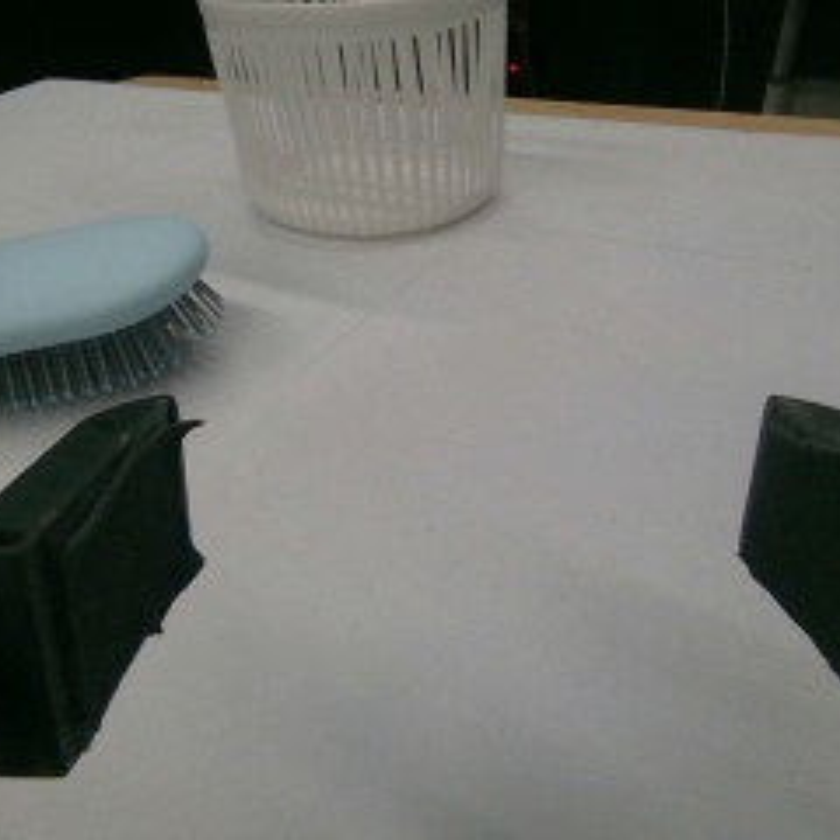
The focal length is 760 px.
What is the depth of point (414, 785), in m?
0.14
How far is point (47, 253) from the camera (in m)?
0.25
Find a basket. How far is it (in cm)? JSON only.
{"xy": [362, 78], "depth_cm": 28.4}
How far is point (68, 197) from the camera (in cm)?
41.9
